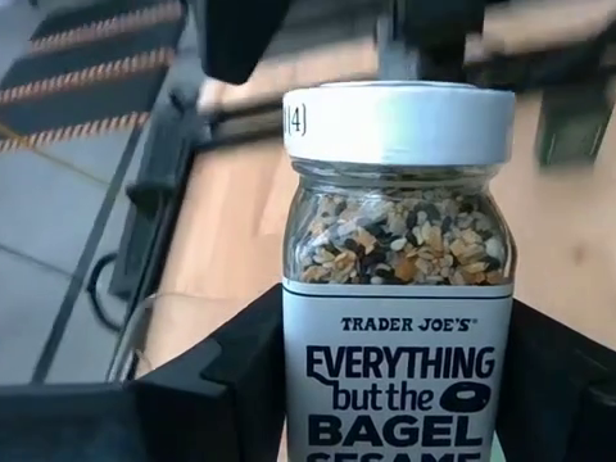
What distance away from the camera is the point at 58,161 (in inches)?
93.40

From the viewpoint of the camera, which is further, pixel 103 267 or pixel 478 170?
pixel 103 267

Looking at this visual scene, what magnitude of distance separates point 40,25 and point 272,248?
4073 mm

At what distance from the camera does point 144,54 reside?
2.73 metres

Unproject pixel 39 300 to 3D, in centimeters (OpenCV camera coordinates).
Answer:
(-115.0, 30.1, 187.3)

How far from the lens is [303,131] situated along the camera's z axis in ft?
0.24

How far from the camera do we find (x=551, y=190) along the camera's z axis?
0.41m

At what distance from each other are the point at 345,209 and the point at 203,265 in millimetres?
467

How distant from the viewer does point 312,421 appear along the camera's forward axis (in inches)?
3.08

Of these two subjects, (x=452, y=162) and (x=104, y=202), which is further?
(x=104, y=202)

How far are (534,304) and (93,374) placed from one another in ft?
5.32

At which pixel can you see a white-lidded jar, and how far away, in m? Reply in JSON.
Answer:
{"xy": [398, 244], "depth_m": 0.070}

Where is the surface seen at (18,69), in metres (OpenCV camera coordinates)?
(-2.110, -1.180, 3.222)

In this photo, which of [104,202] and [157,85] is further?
[157,85]

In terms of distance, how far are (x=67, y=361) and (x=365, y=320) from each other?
187.4 centimetres

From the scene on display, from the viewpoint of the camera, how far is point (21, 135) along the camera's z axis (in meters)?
2.70

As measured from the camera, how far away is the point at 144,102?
2.43m

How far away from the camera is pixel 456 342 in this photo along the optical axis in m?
0.07
